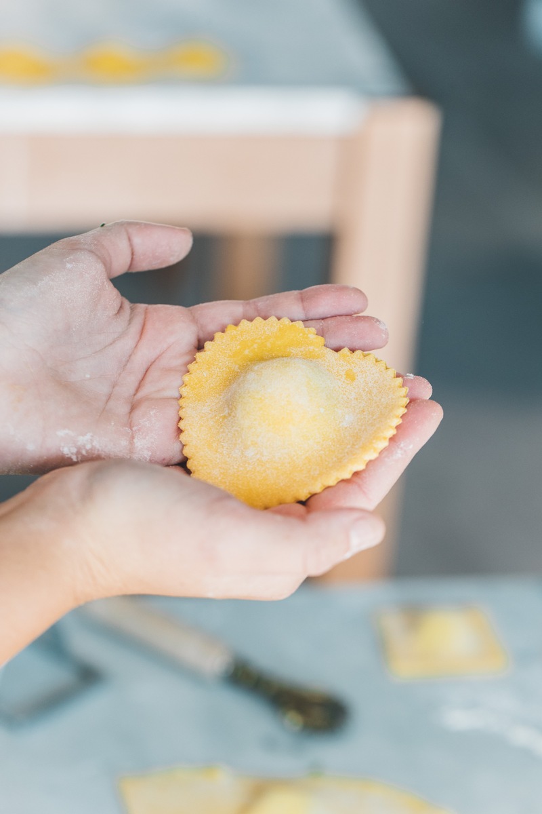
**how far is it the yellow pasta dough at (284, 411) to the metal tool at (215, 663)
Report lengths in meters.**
About 0.19 m.

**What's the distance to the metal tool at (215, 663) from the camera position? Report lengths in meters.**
About 0.75 m.

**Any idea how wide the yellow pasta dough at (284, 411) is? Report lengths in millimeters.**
About 82 mm.

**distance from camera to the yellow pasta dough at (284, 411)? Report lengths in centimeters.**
About 62 cm.

